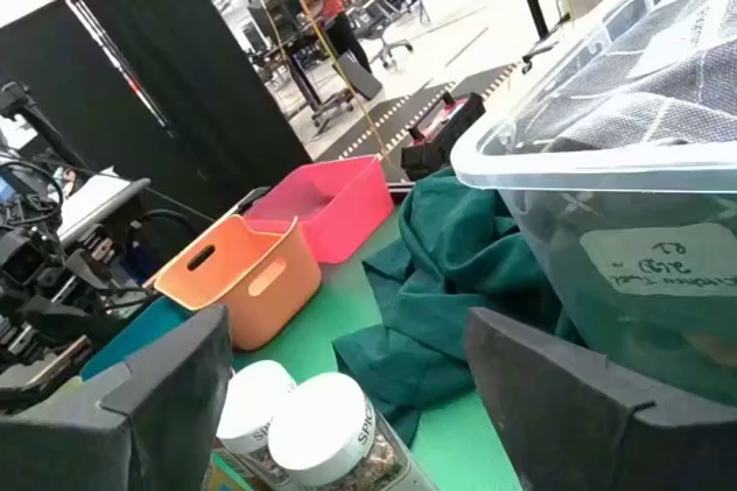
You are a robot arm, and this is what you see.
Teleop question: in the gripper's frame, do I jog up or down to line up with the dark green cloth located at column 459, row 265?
Down.
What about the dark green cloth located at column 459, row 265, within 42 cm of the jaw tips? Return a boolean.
True
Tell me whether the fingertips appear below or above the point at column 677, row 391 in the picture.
Above.
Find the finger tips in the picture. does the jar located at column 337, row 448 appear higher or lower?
Lower.
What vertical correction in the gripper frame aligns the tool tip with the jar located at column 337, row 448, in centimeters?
Down by 6.9 cm.
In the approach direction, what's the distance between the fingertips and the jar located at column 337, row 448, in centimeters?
About 2.9 cm.
